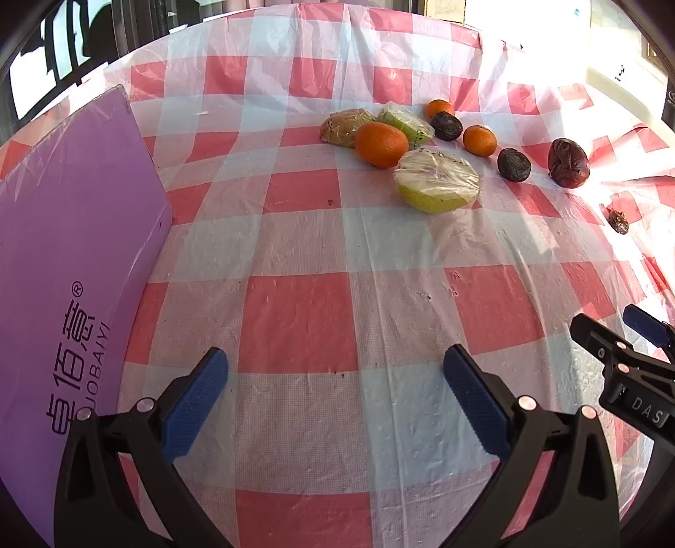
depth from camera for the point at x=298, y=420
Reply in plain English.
Roughly 9.9 cm from the viewpoint.
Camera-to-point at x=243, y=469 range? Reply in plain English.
Approximately 8.4 cm.
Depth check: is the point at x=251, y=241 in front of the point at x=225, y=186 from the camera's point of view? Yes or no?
Yes
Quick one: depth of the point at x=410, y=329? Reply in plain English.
Depth: 12.4 cm.
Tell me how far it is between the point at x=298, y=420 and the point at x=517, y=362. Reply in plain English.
That's roughly 11.4 cm.
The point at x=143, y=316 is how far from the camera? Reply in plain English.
It's roughly 12.7 cm from the lens.
